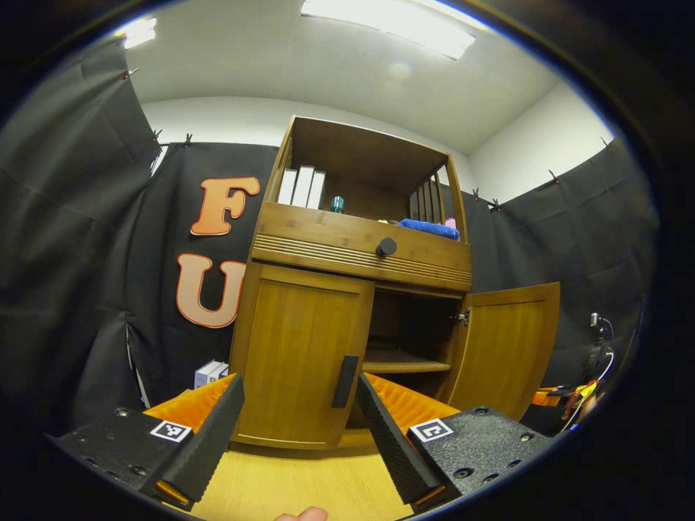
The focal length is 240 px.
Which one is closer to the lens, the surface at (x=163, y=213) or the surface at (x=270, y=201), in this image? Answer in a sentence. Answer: Of the surface at (x=163, y=213) and the surface at (x=270, y=201), the shallower in depth is the surface at (x=270, y=201).
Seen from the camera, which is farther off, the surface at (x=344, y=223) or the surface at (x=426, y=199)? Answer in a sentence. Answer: Checking the surface at (x=344, y=223) against the surface at (x=426, y=199), the farther from the camera turns out to be the surface at (x=426, y=199).
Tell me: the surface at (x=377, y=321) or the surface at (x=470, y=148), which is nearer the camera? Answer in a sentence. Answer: Checking the surface at (x=377, y=321) against the surface at (x=470, y=148), the one with less depth is the surface at (x=377, y=321).
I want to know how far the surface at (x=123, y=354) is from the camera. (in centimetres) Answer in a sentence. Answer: The surface at (x=123, y=354) is at a depth of 52.3 centimetres.
